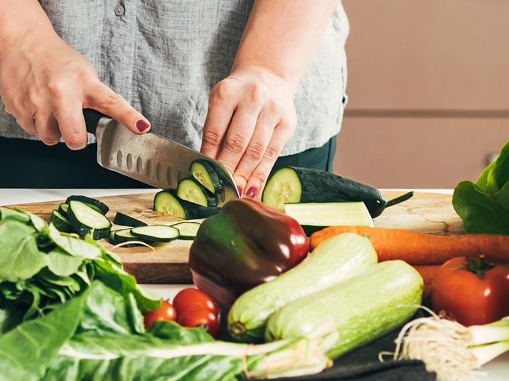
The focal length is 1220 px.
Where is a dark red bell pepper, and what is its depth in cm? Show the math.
Location: (244, 248)
Edge pixels: (191, 272), (297, 224)
Size in pixels = sqrt((297 - 191)^2 + (272 - 224)^2) = 116 px
Physical size ≈ 9.9 cm
Depth = focal length * physical size / size in pixels = 1220 * 9.9 / 116 = 104.1 cm
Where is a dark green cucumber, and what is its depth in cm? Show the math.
Location: (322, 189)
Edge pixels: (266, 185), (410, 197)
Size in pixels = sqrt((410 - 266)^2 + (197 - 185)^2) = 144 px
Physical size ≈ 16.0 cm
Depth = focal length * physical size / size in pixels = 1220 * 16.0 / 144 = 135.6 cm
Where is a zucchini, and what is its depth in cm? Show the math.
Location: (354, 307)
Edge pixels: (265, 334), (421, 286)
Size in pixels = sqrt((421 - 265)^2 + (334 - 286)^2) = 163 px
Physical size ≈ 12.8 cm
Depth = focal length * physical size / size in pixels = 1220 * 12.8 / 163 = 95.8 cm
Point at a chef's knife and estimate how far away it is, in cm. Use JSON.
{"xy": [147, 154], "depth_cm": 138.6}
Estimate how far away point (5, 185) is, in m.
1.55
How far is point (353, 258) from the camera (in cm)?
102.0
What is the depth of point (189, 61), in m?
1.47
